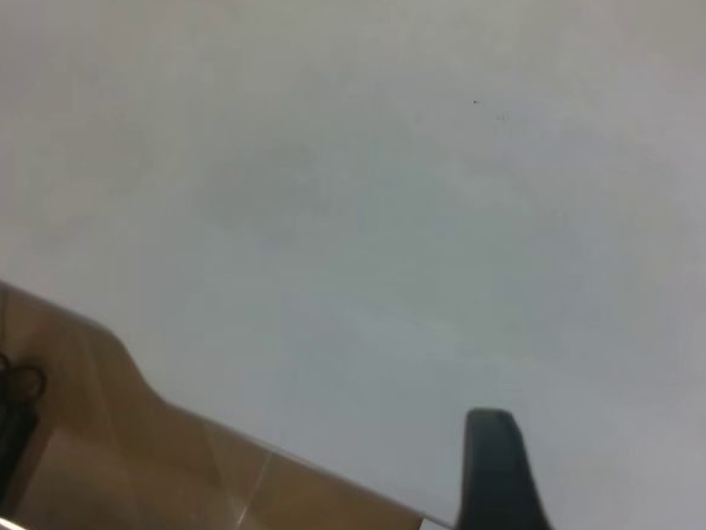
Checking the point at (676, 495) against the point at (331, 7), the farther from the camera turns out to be the point at (331, 7).
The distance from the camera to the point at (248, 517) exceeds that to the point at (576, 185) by thirty-seven inches.
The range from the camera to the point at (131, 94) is nineteen inches.
